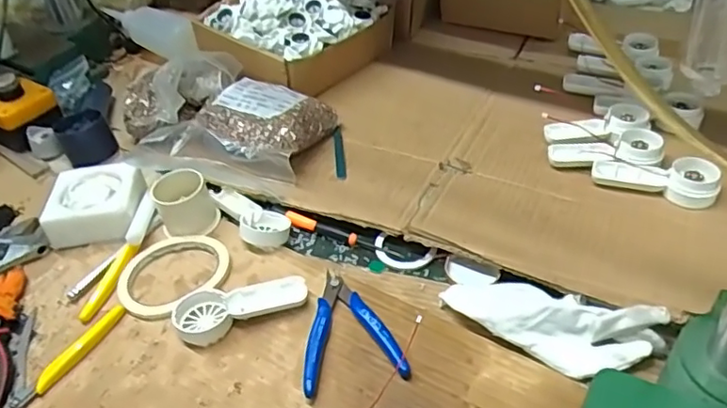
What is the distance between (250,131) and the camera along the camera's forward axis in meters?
0.630

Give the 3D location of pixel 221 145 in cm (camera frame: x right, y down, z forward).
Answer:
(-14.8, -6.2, 62.3)

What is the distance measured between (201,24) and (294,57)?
0.149 m

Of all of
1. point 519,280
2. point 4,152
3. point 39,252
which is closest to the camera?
point 519,280

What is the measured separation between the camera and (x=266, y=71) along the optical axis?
27.25 inches

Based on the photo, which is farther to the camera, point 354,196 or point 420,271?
point 354,196

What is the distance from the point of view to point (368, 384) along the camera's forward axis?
0.450m

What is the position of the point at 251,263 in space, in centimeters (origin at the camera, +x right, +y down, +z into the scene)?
(-10.4, 5.6, 55.6)

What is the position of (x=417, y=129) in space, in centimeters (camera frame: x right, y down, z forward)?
(6.4, -8.9, 70.4)

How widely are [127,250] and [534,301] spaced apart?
376 mm

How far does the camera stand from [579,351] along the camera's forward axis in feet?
1.486

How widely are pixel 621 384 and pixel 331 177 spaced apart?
34.9 centimetres

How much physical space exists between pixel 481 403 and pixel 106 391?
0.949 feet

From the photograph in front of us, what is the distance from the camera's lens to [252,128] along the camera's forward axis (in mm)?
629

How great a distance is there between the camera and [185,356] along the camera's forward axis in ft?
1.602

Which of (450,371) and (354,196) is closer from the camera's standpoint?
(450,371)

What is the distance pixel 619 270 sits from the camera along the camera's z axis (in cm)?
50.3

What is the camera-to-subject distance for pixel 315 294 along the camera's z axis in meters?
0.512

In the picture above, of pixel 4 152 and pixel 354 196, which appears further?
pixel 4 152

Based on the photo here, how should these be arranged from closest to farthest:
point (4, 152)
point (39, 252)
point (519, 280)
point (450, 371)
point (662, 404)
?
point (662, 404), point (450, 371), point (519, 280), point (39, 252), point (4, 152)

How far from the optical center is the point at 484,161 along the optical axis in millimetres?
634

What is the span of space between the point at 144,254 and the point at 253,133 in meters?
0.164

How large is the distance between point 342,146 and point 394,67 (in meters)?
0.198
